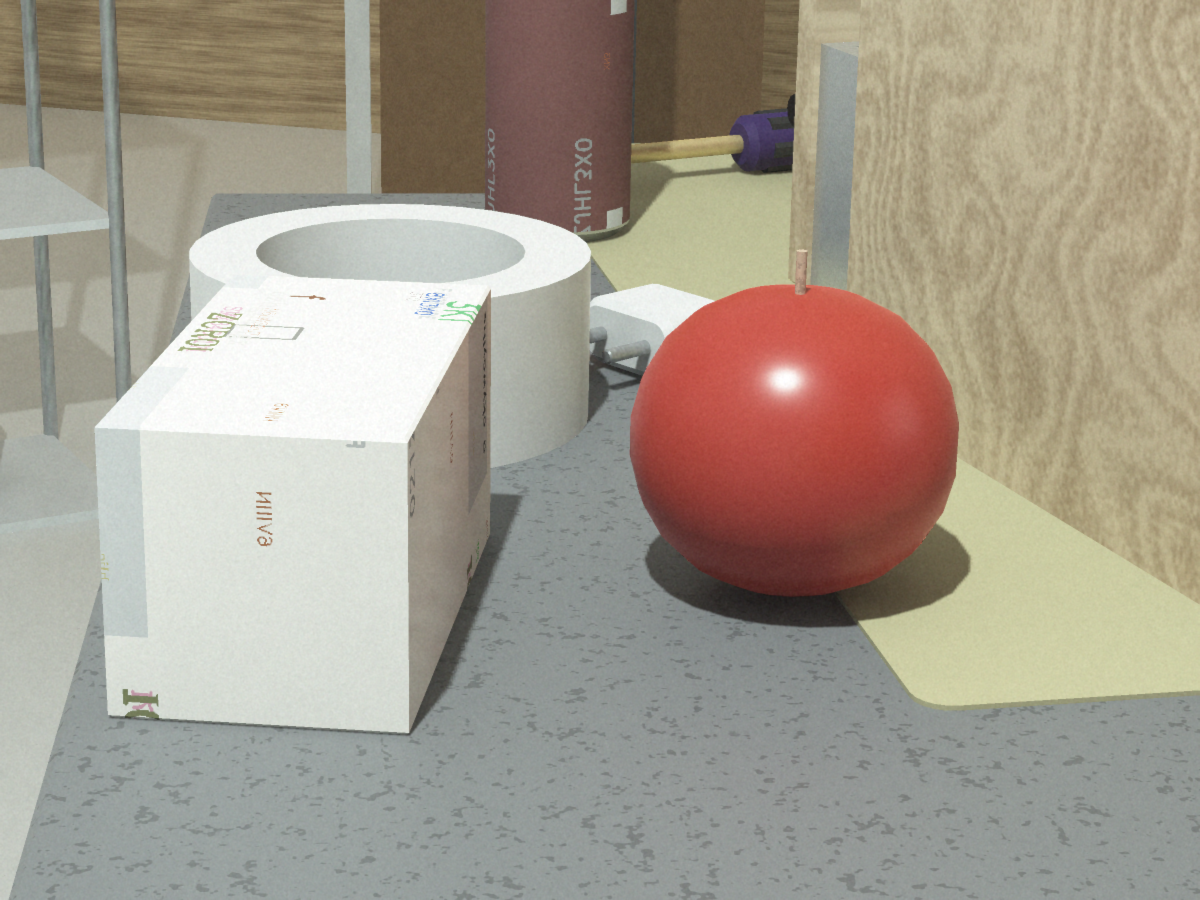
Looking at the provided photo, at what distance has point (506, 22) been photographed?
91.9 cm

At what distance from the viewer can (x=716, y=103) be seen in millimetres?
3026

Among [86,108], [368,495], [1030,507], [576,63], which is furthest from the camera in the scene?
[86,108]

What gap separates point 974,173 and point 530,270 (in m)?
0.124

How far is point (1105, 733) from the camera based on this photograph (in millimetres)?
556

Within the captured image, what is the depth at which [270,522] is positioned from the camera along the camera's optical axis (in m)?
0.536

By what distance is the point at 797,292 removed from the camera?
0.609m

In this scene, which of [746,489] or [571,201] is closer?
[746,489]

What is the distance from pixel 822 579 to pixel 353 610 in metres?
0.119

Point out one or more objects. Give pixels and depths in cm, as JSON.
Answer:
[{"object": "box", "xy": [296, 504], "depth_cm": 53.4}]

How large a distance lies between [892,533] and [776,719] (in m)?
0.061

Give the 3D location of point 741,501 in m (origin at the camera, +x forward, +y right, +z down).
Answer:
(0.588, 0.032, 0.012)

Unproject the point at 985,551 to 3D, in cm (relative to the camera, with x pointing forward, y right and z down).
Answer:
(65.4, 9.6, 2.5)

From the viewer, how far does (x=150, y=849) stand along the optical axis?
0.498 meters

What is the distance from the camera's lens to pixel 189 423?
1.752 feet

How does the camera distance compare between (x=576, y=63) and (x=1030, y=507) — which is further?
(x=576, y=63)

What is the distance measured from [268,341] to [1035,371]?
20.8 centimetres

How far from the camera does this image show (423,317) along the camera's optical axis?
0.612 metres
